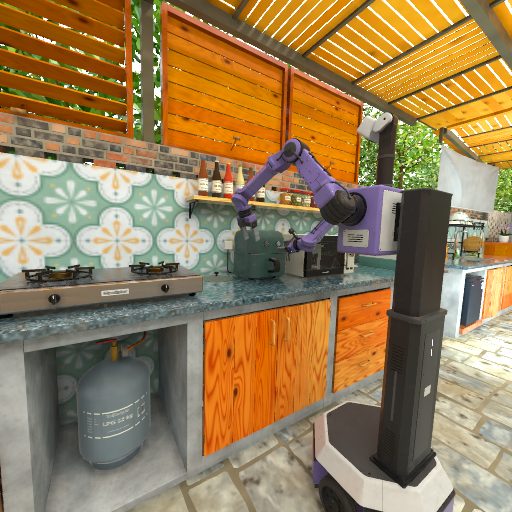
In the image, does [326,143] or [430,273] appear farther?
[326,143]

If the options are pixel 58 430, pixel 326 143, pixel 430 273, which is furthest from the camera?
pixel 326 143

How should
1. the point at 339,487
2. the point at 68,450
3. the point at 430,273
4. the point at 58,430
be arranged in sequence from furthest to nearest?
the point at 58,430 → the point at 68,450 → the point at 339,487 → the point at 430,273

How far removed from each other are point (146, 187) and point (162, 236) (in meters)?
0.295

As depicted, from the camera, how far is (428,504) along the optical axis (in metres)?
0.822

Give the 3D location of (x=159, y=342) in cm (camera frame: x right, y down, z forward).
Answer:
(-59.3, 53.2, 151.2)

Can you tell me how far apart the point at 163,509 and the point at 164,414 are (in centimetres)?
48.7

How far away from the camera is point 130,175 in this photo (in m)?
1.376

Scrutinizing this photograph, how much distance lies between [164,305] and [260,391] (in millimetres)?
682

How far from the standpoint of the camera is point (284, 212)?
1.991m

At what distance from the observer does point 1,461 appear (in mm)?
743

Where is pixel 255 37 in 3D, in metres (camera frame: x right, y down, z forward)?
(-0.003, -1.430, 1.609)

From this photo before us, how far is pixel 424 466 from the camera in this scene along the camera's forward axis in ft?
2.983

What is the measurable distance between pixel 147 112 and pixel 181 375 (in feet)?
4.694

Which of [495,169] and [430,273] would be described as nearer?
[430,273]

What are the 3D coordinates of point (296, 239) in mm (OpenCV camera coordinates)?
(220, -90, 1337)

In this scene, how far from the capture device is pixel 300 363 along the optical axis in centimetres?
138.6

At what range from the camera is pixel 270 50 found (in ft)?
5.566

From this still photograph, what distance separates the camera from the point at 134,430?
3.619ft

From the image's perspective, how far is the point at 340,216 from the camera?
0.844 meters

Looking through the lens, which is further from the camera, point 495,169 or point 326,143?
point 495,169

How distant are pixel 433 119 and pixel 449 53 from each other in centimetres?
117.7

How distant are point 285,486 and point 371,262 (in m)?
1.830
